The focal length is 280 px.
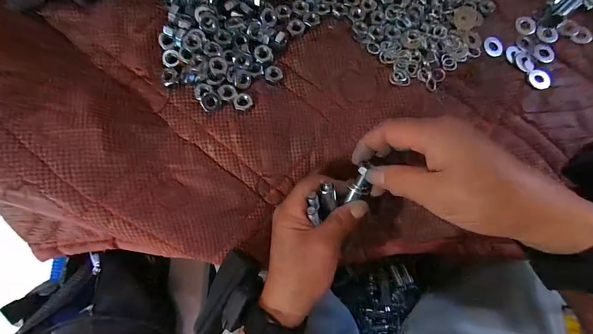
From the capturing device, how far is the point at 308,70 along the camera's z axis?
264 millimetres

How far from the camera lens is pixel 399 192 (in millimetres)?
201

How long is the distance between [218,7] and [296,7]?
0.243ft

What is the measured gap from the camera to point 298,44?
26.4 centimetres

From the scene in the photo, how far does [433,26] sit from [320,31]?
4.38 inches

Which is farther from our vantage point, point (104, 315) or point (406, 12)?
point (104, 315)

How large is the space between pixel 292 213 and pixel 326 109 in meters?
0.104

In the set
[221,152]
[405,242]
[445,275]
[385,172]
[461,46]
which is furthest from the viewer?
[405,242]

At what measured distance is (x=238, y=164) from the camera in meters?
0.253

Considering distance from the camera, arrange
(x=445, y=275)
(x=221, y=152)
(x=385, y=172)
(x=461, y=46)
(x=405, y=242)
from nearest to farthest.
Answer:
1. (x=385, y=172)
2. (x=221, y=152)
3. (x=461, y=46)
4. (x=445, y=275)
5. (x=405, y=242)

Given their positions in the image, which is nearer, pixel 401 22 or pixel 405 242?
pixel 401 22

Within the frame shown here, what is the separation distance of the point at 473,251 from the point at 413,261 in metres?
0.075

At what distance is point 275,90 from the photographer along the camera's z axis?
0.258 m

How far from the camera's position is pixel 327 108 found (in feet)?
0.856

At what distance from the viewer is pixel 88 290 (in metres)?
0.396

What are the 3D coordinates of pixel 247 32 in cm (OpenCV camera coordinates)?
(-4.6, -12.6, 26.0)

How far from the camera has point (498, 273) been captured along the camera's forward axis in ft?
1.016

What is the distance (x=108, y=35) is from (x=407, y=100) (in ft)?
0.926

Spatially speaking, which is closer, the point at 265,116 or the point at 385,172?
the point at 385,172

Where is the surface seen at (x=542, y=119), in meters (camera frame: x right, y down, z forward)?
(0.235, -0.045, 0.263)

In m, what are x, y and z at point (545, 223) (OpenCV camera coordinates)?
(0.142, 0.032, 0.158)

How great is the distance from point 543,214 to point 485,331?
0.230 meters

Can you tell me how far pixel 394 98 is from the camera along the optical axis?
26.2 cm
